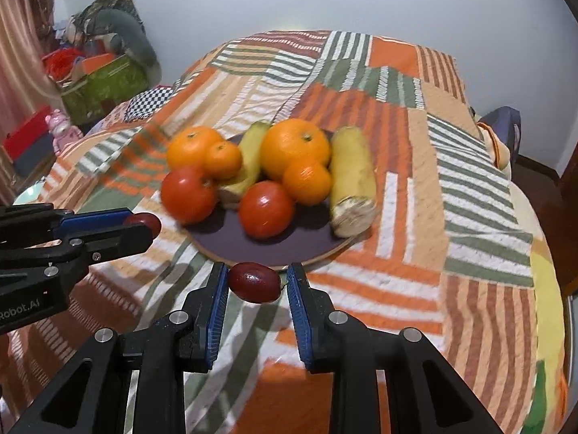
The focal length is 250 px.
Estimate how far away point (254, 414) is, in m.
0.112
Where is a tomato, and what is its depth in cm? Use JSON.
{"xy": [189, 197], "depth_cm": 19.0}
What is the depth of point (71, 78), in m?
1.009
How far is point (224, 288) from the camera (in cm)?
10.1
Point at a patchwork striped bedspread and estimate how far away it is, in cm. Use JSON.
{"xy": [454, 260], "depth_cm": 15.4}
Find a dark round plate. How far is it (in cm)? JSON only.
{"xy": [308, 240], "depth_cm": 19.2}
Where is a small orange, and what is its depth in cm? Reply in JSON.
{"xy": [306, 178], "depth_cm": 17.7}
